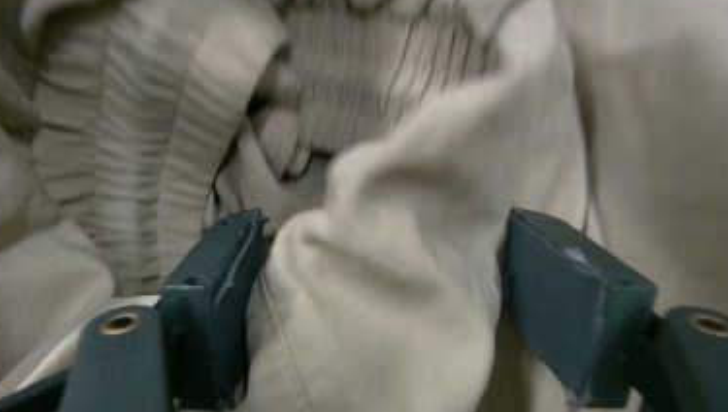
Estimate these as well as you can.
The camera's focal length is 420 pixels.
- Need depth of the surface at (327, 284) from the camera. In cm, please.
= 7.8
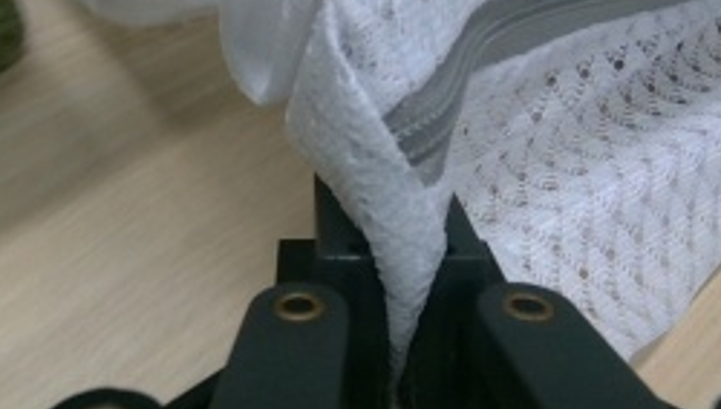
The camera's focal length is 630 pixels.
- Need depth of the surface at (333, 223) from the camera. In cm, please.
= 8.9
